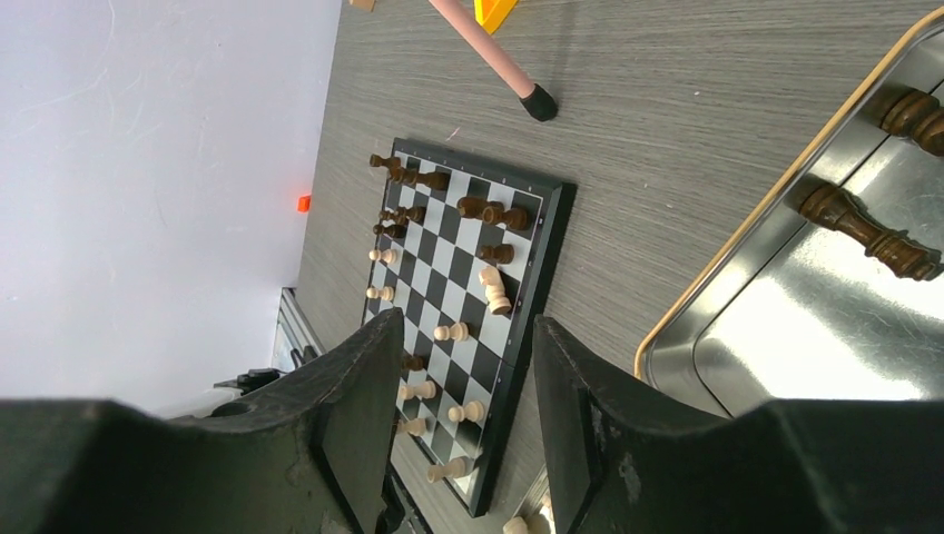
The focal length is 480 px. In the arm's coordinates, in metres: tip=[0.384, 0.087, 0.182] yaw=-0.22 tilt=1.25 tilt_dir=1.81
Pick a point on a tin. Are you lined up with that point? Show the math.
Tin: pixel (802, 356)
Where the gripper would land if lowered vertically: (675, 326)
Offset right in the image: about 0.033 m
Offset up in the image: about -0.014 m
Image right, in the arm's axes = (cos(yaw), sin(yaw)) = (cos(-0.22), sin(-0.22)) = (0.976, -0.218)
Image up, in the arm's axes = (-sin(yaw), cos(yaw)) = (0.218, 0.976)
Move = offset right * image right + offset up * image up = 0.033 * (0.976, -0.218) + (-0.014) * (0.218, 0.976) = (0.029, -0.021) m
Target = tip + move = (0.384, 0.087) + (0.029, -0.021) = (0.413, 0.066) m
Distance to move = sqrt(0.029^2 + (-0.021)^2) = 0.036 m
Lined up (within 0.02 m)? 0.036 >= 0.02, so no
